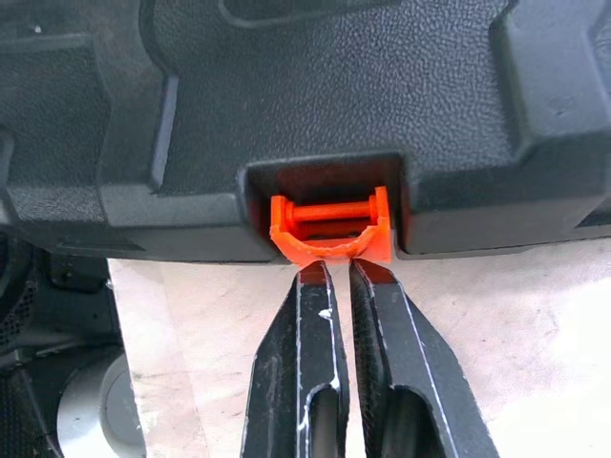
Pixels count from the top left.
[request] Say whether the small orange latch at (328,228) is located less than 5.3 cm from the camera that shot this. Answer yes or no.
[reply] No.
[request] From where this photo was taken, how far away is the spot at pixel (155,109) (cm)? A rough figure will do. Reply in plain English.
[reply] The distance between the camera and the spot at pixel (155,109) comes out to 10 cm.
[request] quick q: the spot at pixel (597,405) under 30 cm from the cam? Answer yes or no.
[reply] Yes.
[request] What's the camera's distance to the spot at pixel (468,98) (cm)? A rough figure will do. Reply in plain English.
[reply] The spot at pixel (468,98) lies at roughly 8 cm from the camera.
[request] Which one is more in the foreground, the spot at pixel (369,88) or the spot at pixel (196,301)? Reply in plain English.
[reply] Of the spot at pixel (369,88) and the spot at pixel (196,301), the one in front from the camera's view is the spot at pixel (369,88).
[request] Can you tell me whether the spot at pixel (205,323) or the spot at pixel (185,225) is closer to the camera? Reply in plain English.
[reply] Of the spot at pixel (205,323) and the spot at pixel (185,225), the one in front from the camera's view is the spot at pixel (185,225).
